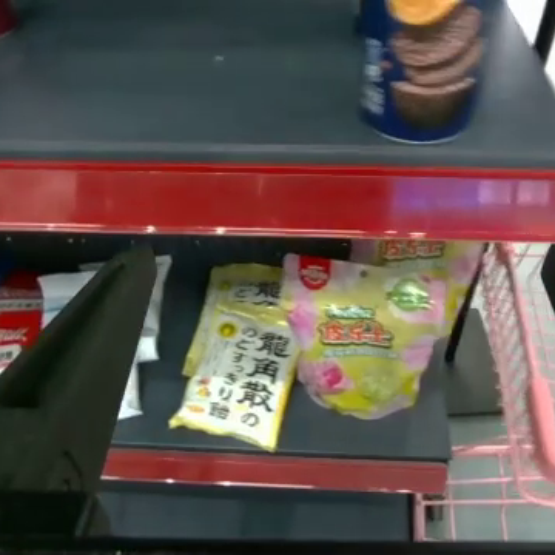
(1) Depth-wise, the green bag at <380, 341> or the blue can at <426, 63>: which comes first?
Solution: It's the blue can.
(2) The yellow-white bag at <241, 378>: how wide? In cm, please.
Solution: I'd put it at 12.0 cm.
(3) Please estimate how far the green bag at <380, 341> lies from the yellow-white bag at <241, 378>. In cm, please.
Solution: Estimated: 19.0 cm.
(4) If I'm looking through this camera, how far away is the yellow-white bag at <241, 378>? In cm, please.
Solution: The yellow-white bag at <241, 378> sits about 62.0 cm away.
